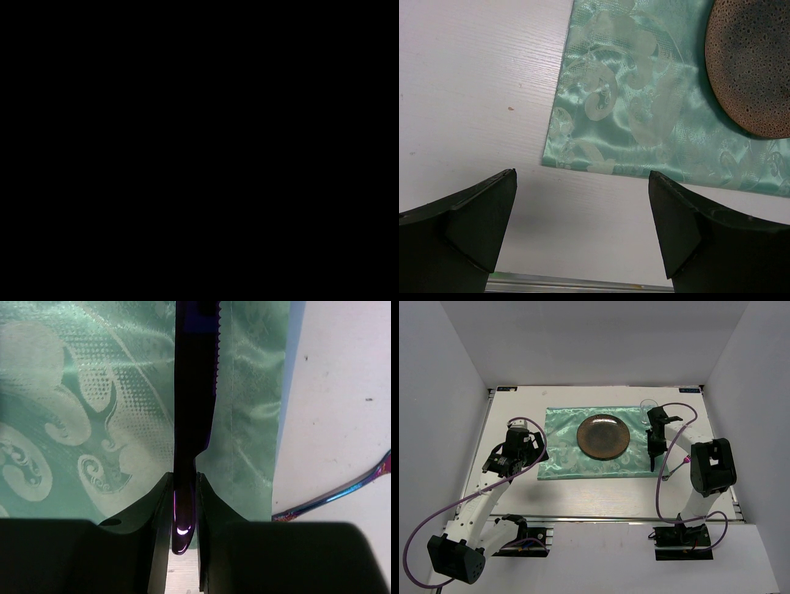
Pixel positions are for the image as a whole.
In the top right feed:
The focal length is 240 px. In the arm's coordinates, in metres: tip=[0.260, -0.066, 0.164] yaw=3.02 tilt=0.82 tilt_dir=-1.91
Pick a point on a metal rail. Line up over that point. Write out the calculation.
Metal rail: at (583, 283)
Spot straight below the gripper: (558, 152)
Gap right in the image ≈ 0.033 m
Gap up in the image ≈ -0.187 m
Image right, in the arm's axes = (cos(yaw), sin(yaw)) = (cos(3.02), sin(3.02)) = (-0.993, 0.121)
Image up, in the arm's axes = (-sin(yaw), cos(yaw)) = (-0.121, -0.993)
Move = gap right × image right + gap up × image up = 0.033 × (-0.993, 0.121) + (-0.187) × (-0.121, -0.993) = (-0.010, 0.190) m
New position = tip + move = (0.260, -0.066) + (-0.010, 0.190) = (0.250, 0.124) m
Length of the move = √((-0.010)² + 0.190²) = 0.190 m
Already lined up (within 0.02 m)? 0.190 ≥ 0.02, so no
